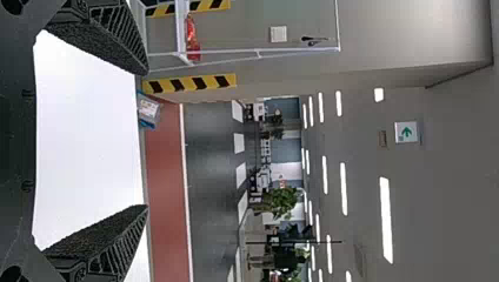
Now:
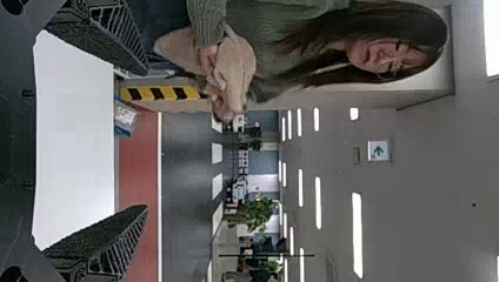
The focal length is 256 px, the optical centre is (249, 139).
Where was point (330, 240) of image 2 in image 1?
[357, 226]
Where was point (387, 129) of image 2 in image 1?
[416, 110]
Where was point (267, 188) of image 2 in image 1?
[291, 176]
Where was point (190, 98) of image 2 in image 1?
[209, 87]
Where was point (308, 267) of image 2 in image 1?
[336, 253]
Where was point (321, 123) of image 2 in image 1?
[344, 108]
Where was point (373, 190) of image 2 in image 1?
[402, 174]
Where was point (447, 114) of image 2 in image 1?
[484, 88]
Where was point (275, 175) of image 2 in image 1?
[299, 163]
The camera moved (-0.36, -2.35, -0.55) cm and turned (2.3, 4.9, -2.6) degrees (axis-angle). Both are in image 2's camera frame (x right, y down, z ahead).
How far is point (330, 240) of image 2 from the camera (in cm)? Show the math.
Same point in image 1: (357, 226)
Lens distortion: small
With the camera's turn undone = (357, 226) rotated by (-2.3, -4.9, 2.6) degrees = (329, 239)
Shift in x = 329 - 330 = -1 px, too small to triangulate
Estimated depth: about 539.3 cm
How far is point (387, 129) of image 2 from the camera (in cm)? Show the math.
Same point in image 1: (416, 110)
Lens distortion: small
With the camera's turn undone = (416, 110) rotated by (-2.3, -4.9, 2.6) degrees = (387, 128)
Shift in y = 128 - 129 = -1 px, too small to triangulate
Estimated depth: about 305.0 cm
